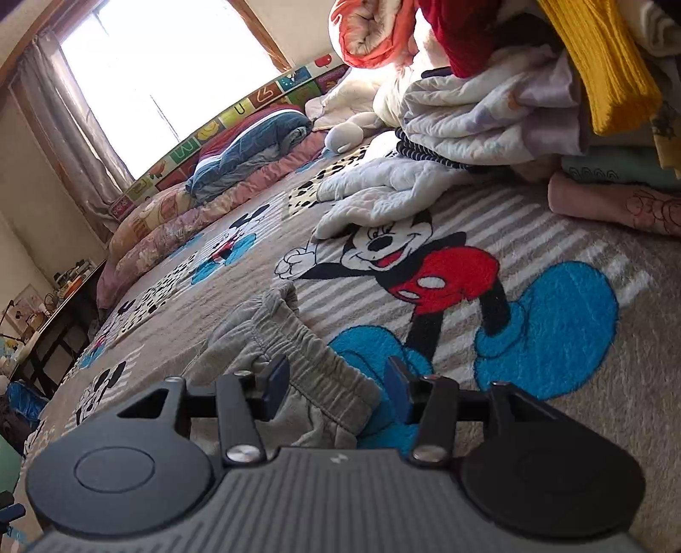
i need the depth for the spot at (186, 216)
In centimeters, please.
121

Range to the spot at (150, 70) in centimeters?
122

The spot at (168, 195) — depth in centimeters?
129

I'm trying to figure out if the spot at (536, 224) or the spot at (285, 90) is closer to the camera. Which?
spot at (536, 224)

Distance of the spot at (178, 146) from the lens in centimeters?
144

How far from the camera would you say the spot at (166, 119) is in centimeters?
139

